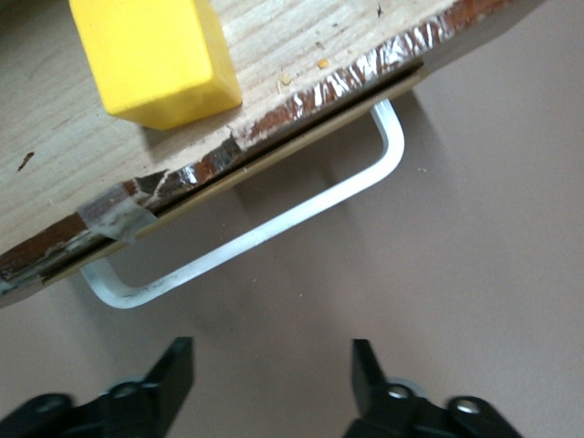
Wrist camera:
(1) Is the yellow block positioned to the left or right of the gripper in this frame?
A. left
B. right
Solution: A.
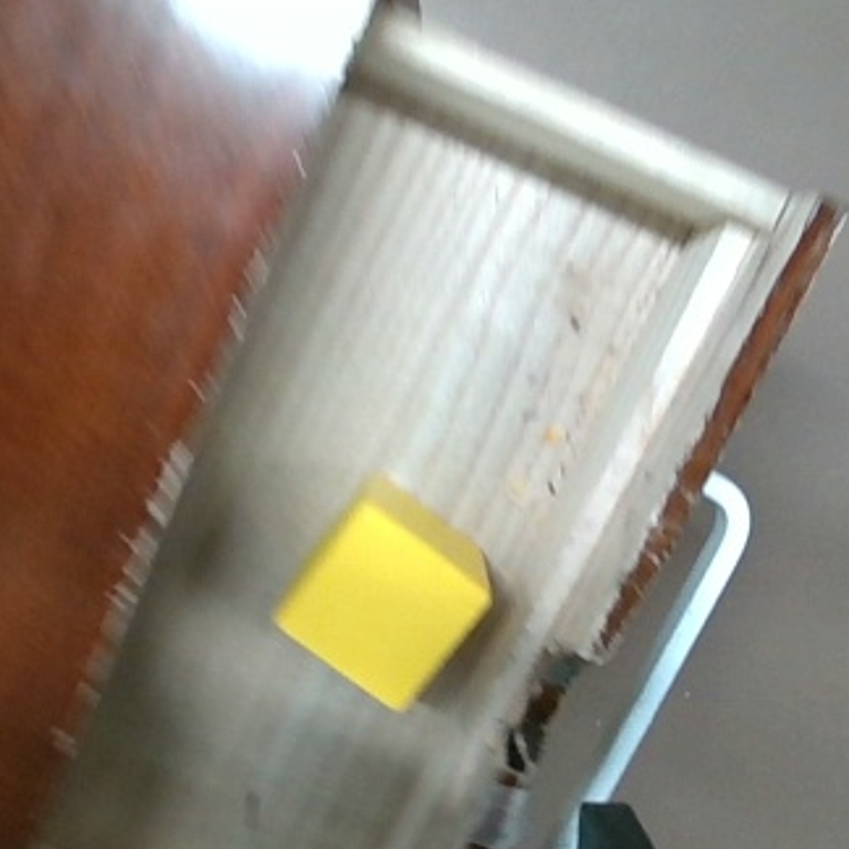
(2) Is the yellow block positioned to the left or right of the gripper in this frame?
A. left
B. right
Solution: B.
